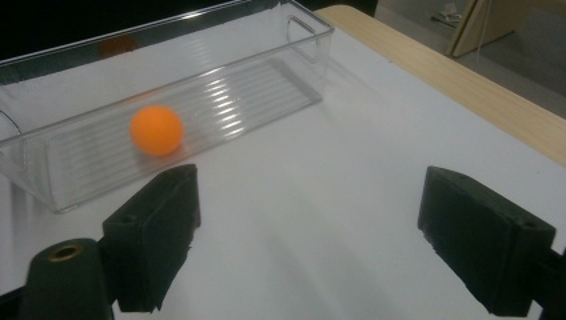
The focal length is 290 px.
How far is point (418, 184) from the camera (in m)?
0.229
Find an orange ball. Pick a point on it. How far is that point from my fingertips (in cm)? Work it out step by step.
Where the fingertips would meet: at (305, 176), depth ≈ 11.2 cm
Orange ball: at (156, 124), depth ≈ 21.9 cm
Ahead = object depth − fingertip depth = 21.9 − 11.2 = 10.7 cm
Right of the fingertips ≈ -10.4 cm
Down from the fingertips ≈ -3.3 cm
Total distance = √(ahead² + right² + down²) = √(10.7² + (-10.4)² + (-3.3)²) = 15.3 cm
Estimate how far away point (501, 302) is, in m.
0.067
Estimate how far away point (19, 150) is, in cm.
17.1
